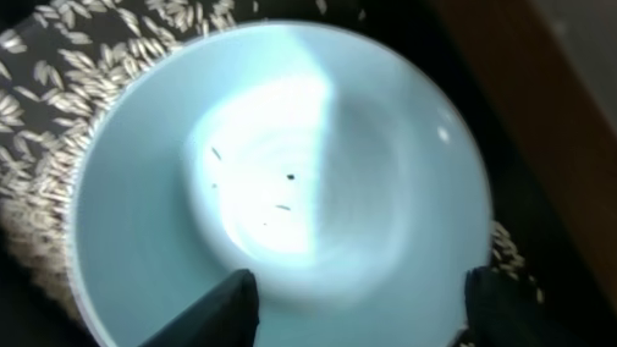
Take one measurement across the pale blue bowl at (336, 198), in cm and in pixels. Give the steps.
True size: about 12.1 cm
Opposite edges: (75, 195), (489, 195)
Apparent size = 489 - 75 = 414 px
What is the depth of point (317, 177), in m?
0.163
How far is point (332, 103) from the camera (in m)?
0.157
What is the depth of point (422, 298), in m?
0.144
